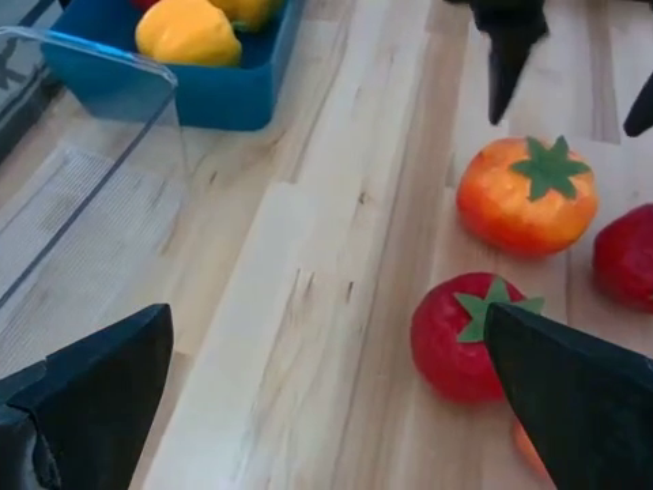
Prompt: So how far away from us is pixel <372, 117> in this picture? Tell me briefly.
Response: 0.383 meters or so.

Prompt: How far from pixel <249, 125> is pixel <508, 419>? Tell me briefly.
Response: Roughly 0.280 meters.

Prompt: Need depth of pixel <508, 419> from the camera. Tell me briefly.
Response: The depth is 0.257 meters.

Prompt: hey which is further back, pixel <153, 173> or pixel <580, 376>
Tell me briefly.
Response: The farther one is pixel <153, 173>.

Prompt: Pixel <381, 392> is how far from the camera? Tell me briefly.
Response: About 0.262 meters from the camera.

